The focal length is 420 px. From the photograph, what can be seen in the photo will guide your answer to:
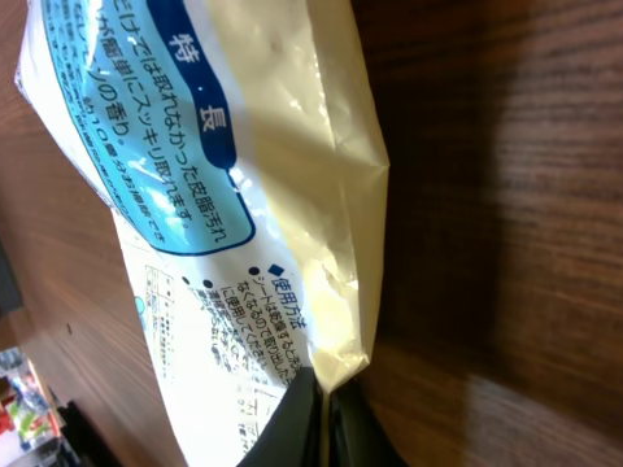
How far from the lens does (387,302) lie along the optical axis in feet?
0.33

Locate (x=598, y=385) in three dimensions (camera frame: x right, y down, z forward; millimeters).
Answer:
(50, 27, 72)

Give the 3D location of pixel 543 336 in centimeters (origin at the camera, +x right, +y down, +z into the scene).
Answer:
(4.3, 1.9, 7.6)

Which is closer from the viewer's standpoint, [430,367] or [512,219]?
[512,219]

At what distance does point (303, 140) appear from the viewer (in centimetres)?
7.6

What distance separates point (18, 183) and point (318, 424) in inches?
14.78

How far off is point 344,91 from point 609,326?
5.9 cm

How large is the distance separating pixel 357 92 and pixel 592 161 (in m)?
0.04

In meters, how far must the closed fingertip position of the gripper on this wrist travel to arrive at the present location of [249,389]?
0.04

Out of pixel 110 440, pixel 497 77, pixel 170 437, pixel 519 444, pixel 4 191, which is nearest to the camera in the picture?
pixel 497 77

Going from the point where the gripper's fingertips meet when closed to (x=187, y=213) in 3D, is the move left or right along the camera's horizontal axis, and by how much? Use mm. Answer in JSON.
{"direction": "left", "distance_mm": 29}

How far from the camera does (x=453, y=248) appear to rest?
0.08 metres

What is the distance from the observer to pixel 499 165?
7.2cm

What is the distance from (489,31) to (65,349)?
0.52m

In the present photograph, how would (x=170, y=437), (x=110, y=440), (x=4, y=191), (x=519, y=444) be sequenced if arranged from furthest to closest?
1. (x=110, y=440)
2. (x=4, y=191)
3. (x=170, y=437)
4. (x=519, y=444)

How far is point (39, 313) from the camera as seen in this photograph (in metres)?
0.51

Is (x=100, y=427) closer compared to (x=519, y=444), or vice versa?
(x=519, y=444)

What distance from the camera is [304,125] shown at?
0.245 feet

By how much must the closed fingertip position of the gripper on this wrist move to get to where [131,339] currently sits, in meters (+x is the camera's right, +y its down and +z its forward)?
(-0.115, 0.032, 0.171)

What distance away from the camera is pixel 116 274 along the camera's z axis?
0.802 ft

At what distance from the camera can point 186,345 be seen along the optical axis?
14.1 centimetres

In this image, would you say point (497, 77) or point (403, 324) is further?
point (403, 324)

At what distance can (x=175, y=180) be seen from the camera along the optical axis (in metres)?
0.09

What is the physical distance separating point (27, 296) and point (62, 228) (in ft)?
1.00

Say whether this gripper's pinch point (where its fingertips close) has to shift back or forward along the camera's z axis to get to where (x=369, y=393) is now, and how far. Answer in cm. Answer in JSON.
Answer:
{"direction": "forward", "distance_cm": 2.2}

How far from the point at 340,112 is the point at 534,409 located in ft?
0.23

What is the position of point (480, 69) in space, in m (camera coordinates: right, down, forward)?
(0.028, -0.027, 0.069)
